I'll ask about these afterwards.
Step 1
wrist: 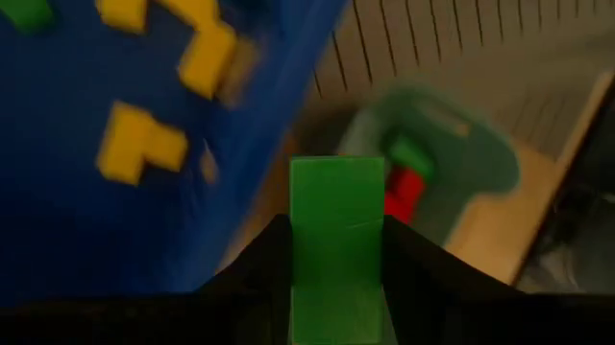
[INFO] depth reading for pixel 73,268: 22 centimetres
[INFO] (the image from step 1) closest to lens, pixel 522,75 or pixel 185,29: Pixel 185,29
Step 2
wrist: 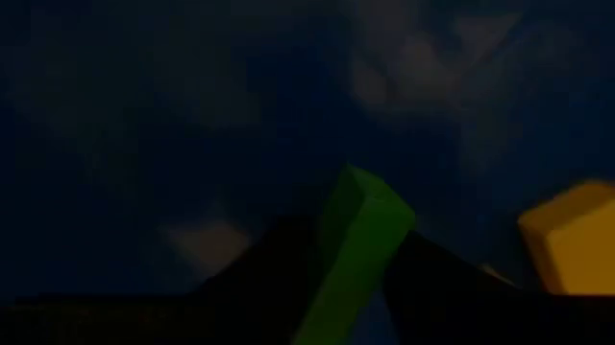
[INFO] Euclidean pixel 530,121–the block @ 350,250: 7 centimetres
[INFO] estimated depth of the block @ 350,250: 8 centimetres
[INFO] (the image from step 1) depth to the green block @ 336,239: 10 centimetres
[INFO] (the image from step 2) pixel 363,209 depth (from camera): 8 centimetres
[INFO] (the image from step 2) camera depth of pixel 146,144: 9 centimetres
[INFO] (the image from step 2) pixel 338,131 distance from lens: 9 centimetres
